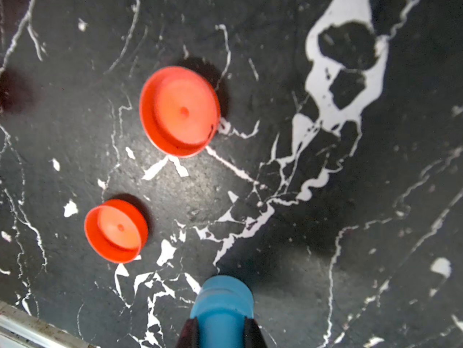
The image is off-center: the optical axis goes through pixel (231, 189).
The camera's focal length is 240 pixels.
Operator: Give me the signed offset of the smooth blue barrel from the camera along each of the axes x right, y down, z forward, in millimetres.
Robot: (-1, 40, 91)
